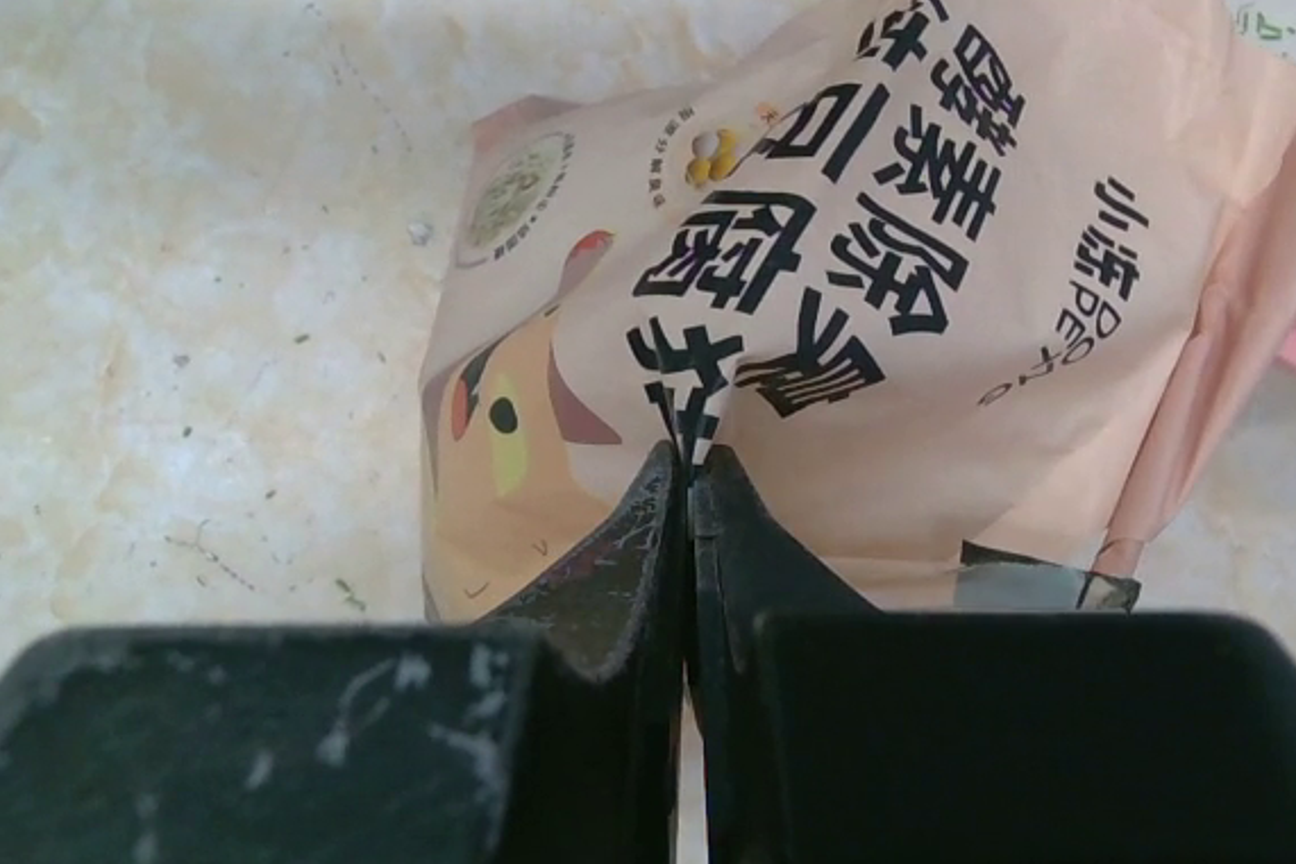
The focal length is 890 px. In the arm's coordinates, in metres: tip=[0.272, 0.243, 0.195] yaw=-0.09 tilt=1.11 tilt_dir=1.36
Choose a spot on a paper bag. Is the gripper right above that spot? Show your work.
Paper bag: at (972, 257)
Going straight down, the gripper lands at: (578, 507)
Offset right in the image ≈ 0.044 m
Offset up in the image ≈ 0.035 m
Image right, in the arm's axes = (cos(yaw), sin(yaw)) = (cos(-0.09), sin(-0.09)) = (0.996, -0.090)
Image up, in the arm's axes = (-sin(yaw), cos(yaw)) = (0.090, 0.996)
Move = offset right × image right + offset up × image up = 0.044 × (0.996, -0.090) + 0.035 × (0.090, 0.996) = (0.047, 0.031) m
Target = tip + move = (0.272, 0.243) + (0.047, 0.031) = (0.319, 0.274) m
Length of the move = √(0.047² + 0.031²) = 0.056 m
Lined up (within 0.02 m)? 0.056 ≥ 0.02, so no
